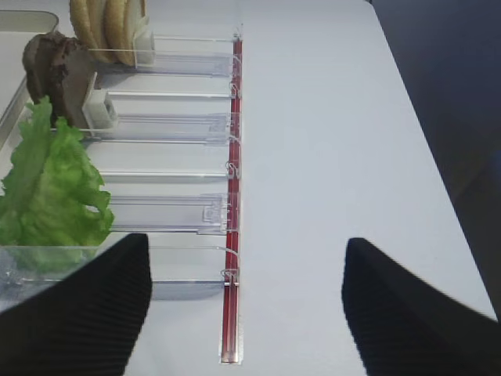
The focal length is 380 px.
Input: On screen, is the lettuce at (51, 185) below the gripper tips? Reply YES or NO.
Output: NO.
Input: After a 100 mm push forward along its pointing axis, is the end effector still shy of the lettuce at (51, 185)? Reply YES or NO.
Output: YES.
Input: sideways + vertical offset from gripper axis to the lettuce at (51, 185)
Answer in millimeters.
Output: 136 mm left / 34 mm down.
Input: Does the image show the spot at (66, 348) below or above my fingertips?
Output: Below.
